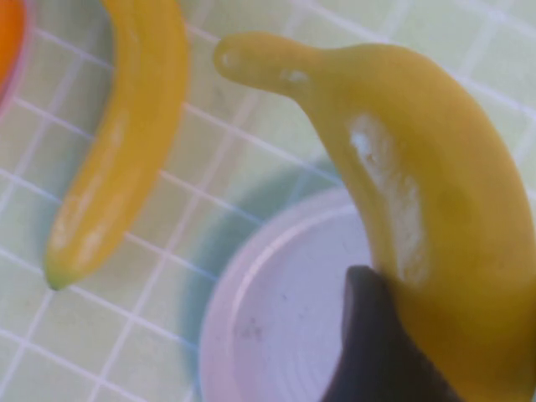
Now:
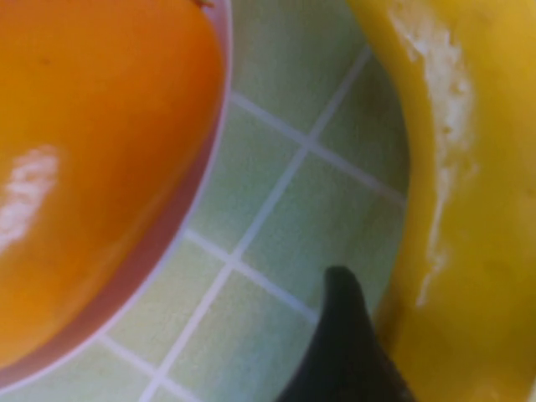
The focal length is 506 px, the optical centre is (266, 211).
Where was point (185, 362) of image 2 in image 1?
[29, 195]
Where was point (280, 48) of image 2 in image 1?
[63, 22]
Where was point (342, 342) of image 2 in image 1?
on the gripper
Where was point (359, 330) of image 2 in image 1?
on the gripper
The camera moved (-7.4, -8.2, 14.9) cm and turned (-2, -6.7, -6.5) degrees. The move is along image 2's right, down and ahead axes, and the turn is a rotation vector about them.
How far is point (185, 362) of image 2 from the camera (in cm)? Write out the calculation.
In image 1: (29, 195)
Lens distortion: small
Corrected for the turn = (29, 195) rotated by (2, 6.7, 6.5) degrees = (101, 156)
Shift in y = 156 - 362 = -206 px
Pixels from centre = 156 - 211 = -55 px
Depth = (focal length · move down - pixels from centre · move ahead) / shift = (506 · (-8.2) - (-55) · 14.9) / (-206) = (-4149.2 - (-819.5)) / (-206) = -3329.7 / (-206) = 16.2 cm
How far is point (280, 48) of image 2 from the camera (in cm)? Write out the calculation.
In image 1: (63, 22)
Lens distortion: small
Corrected for the turn = (63, 22) rotated by (2, 6.7, 6.5) degrees = (149, -9)
Shift in x = 149 - 280 = -131 px
Pixels from centre = 149 - 266 = -117 px
Depth = (focal length · move right - pixels from centre · move ahead) / shift = (506 · (-7.4) - (-117) · 14.9) / (-131) = (-3744.4 - (-1743.3)) / (-131) = -2001.1 / (-131) = 15.3 cm
